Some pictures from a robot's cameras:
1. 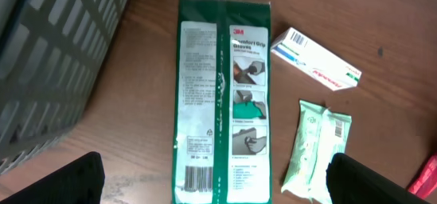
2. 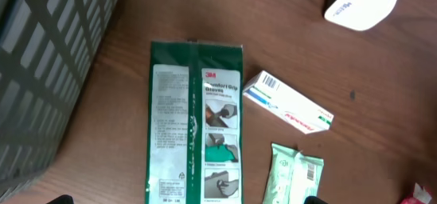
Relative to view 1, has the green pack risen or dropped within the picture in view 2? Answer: Dropped
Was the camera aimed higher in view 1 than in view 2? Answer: No
